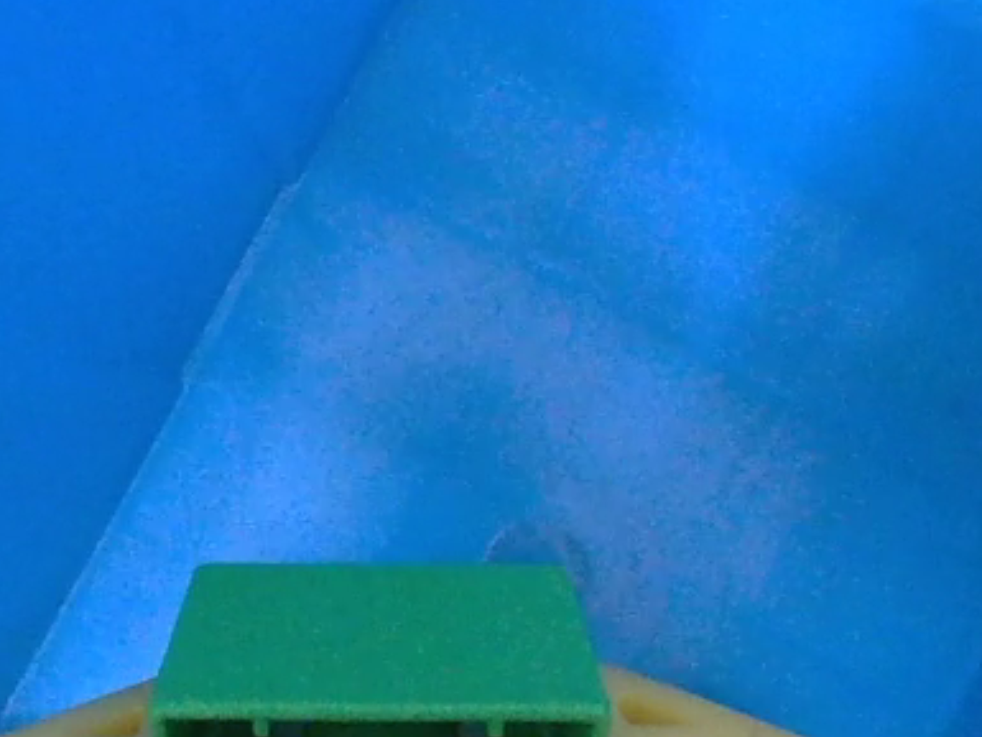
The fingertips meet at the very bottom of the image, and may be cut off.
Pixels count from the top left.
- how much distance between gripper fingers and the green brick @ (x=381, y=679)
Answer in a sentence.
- The distance separating the green brick @ (x=381, y=679) from the fingertips is 2.9 cm.
